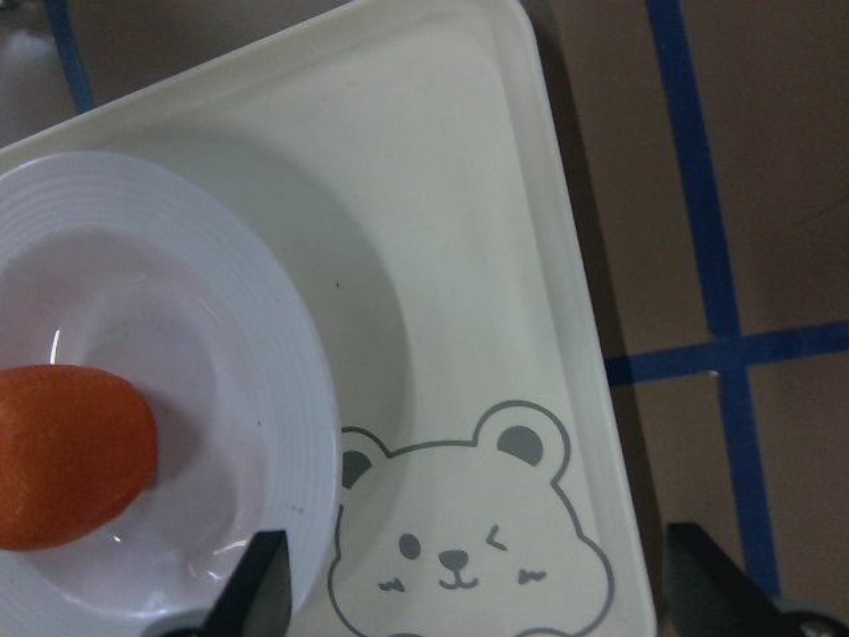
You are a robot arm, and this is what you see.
(1) how far ahead along the gripper direction is the orange
A) 14.7 cm B) 7.4 cm C) 29.2 cm D) 58.1 cm
Solution: B)
(2) How far must the end effector travel sideways and vertically to aim directly at the orange?
A) right: 14.5 cm and up: 1.1 cm B) left: 14.5 cm and up: 1.1 cm
Solution: B)
(3) How far is the white round plate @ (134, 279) laterally from where the fingertips are?
A) left: 14.0 cm B) right: 14.0 cm
Solution: A)
(4) How far forward, along the gripper's axis, is the white round plate from the tips of the jaws?
A) 11.4 cm B) 6.5 cm
Solution: A)
